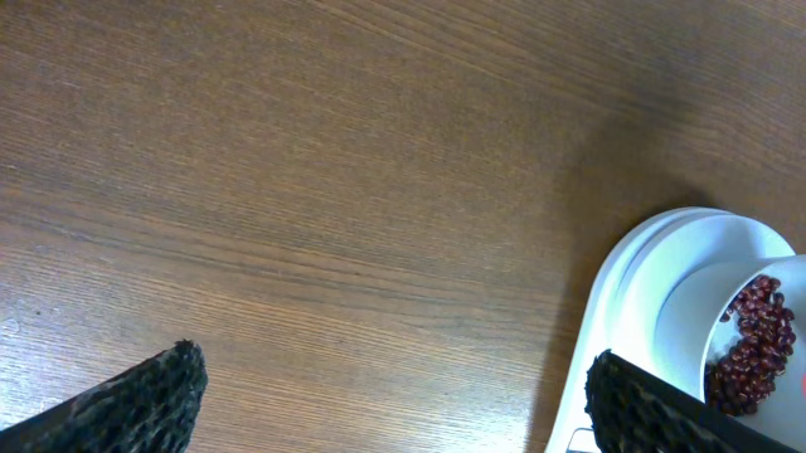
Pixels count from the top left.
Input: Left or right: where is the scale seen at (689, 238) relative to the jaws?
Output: Right
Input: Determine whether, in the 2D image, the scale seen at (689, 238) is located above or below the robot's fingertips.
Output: Above
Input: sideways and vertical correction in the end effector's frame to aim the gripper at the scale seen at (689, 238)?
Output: 18 cm right; 5 cm down
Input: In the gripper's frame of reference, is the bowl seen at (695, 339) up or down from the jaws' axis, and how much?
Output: 8 cm down
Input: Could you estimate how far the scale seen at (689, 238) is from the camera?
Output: Roughly 25 cm
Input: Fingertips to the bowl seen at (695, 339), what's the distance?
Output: Roughly 20 cm
